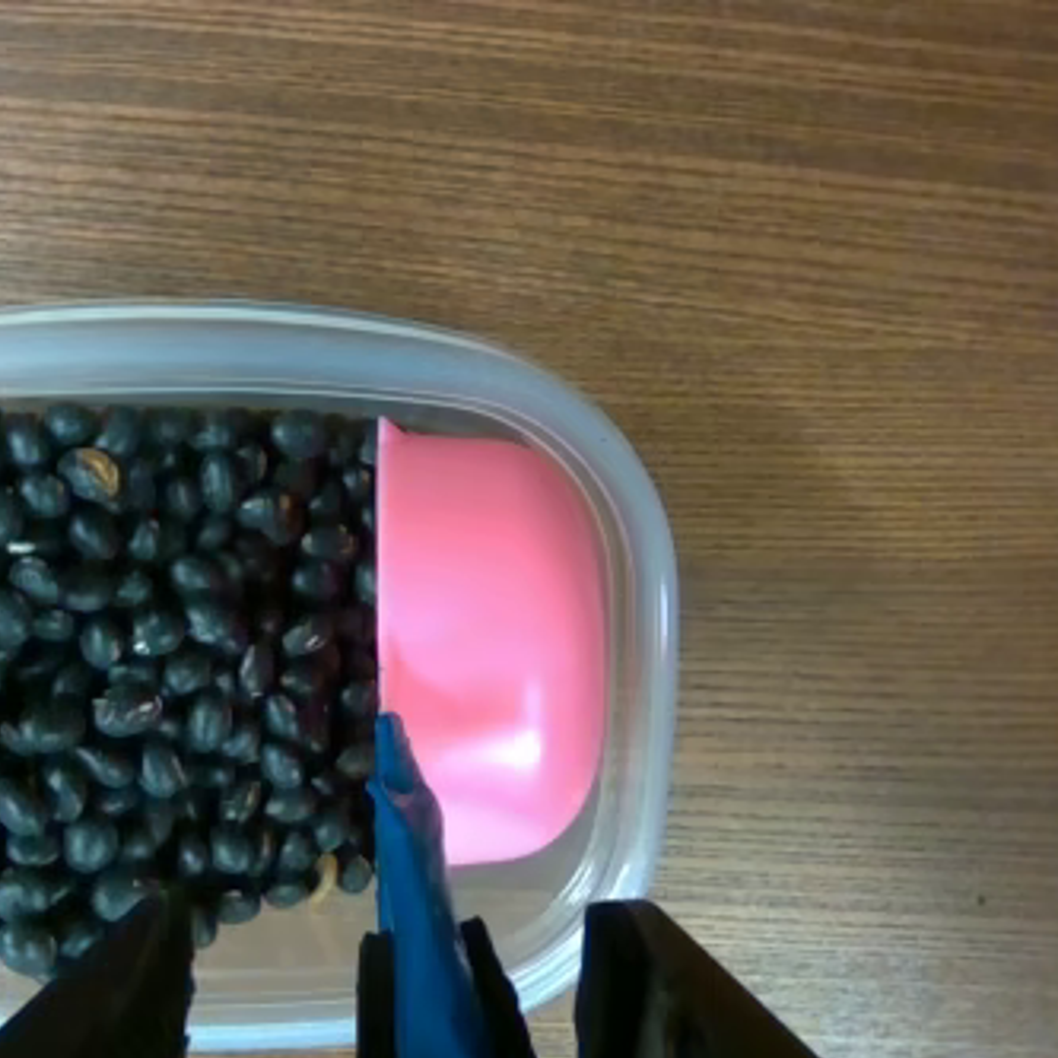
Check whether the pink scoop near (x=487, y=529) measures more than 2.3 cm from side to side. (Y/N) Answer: Y
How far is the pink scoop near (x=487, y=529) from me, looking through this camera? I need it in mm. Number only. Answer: 150
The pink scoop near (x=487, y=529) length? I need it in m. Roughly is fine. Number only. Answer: 0.06
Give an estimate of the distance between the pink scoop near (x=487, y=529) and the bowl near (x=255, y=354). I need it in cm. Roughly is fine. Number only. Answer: 4
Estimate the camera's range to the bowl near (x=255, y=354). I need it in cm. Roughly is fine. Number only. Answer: 16
